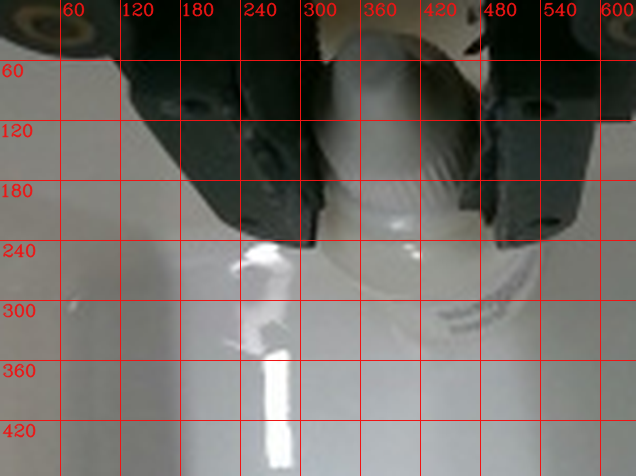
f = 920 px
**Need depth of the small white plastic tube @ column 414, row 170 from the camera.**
The depth of the small white plastic tube @ column 414, row 170 is 3.8 inches.

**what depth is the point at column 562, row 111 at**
From the viewpoint of this photo, the point at column 562, row 111 is 3.0 inches away.

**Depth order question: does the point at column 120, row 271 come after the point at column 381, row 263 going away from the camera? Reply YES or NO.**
YES

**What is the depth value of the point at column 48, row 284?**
The point at column 48, row 284 has a depth from the camera of 7.0 inches.

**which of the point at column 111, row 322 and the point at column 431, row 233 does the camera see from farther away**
Seen from the camera, of the point at column 111, row 322 and the point at column 431, row 233 the further one is the point at column 111, row 322.

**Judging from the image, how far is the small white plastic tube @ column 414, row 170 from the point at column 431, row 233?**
The direct distance between the small white plastic tube @ column 414, row 170 and the point at column 431, row 233 works out to 0.7 inches.

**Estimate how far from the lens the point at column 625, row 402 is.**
As far as I can tell, the point at column 625, row 402 is 6.2 inches from the camera.

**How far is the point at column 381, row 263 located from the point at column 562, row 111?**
From the point at column 381, row 263 to the point at column 562, row 111 it is 1.9 inches.

